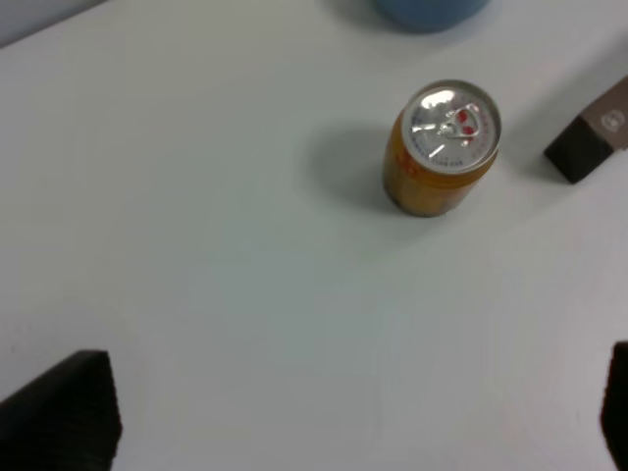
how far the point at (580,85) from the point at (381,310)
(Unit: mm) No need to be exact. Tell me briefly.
Around 217 mm.
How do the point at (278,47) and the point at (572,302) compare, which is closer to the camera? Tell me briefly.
Closer: the point at (572,302)
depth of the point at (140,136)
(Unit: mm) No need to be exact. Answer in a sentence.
I'd estimate 421 mm.
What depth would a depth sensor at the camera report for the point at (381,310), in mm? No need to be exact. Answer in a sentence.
I'd say 382 mm.
